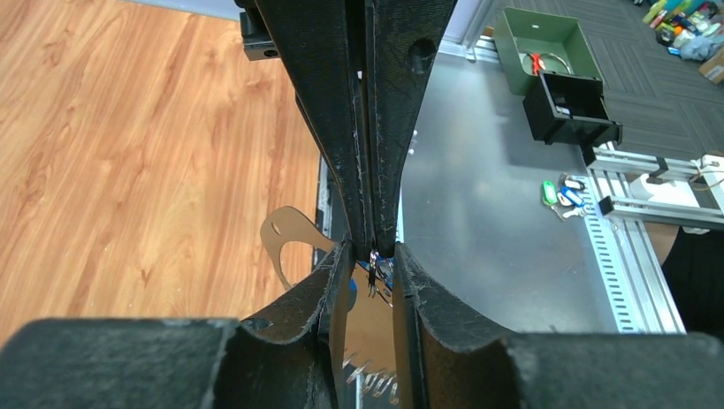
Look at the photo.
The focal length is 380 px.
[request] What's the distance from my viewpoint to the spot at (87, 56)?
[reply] about 61.7 centimetres
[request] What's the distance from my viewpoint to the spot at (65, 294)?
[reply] about 44.9 centimetres
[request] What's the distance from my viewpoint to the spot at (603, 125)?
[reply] about 69.3 centimetres
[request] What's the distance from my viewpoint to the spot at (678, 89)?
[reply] about 246.7 centimetres
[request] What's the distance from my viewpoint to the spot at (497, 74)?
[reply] about 80.7 centimetres
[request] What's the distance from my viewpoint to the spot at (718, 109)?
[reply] about 245.2 centimetres
